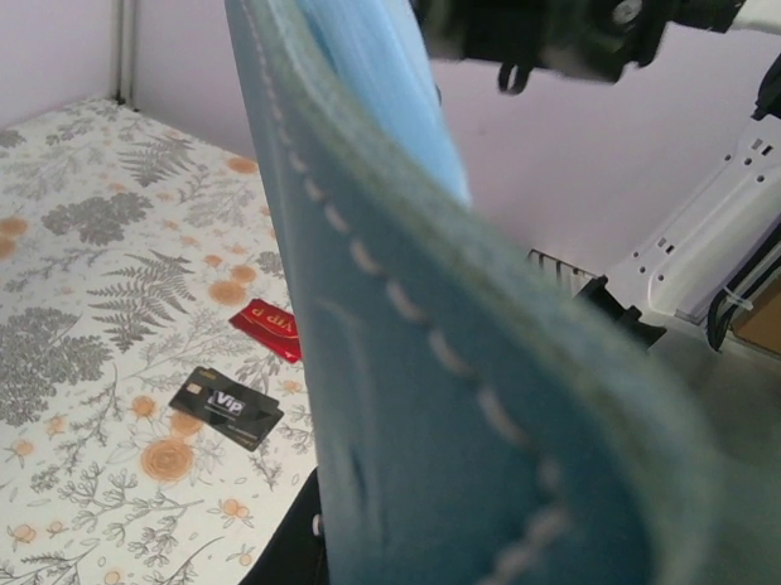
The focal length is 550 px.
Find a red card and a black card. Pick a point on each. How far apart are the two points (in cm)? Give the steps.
Red card: pixel (264, 322), depth ~ 58.8 cm
Black card: pixel (231, 406), depth ~ 49.4 cm
Gap in the image plane ~ 7.4 cm
Depth gap = 58.8 - 49.4 = 9.4 cm
Distance = sqrt(gap in the image plane**2 + depth gap**2) = sqrt(7.4**2 + 9.4**2) = 12.0 cm
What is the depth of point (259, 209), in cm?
74.7
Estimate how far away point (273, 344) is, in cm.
56.7
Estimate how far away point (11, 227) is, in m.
0.581
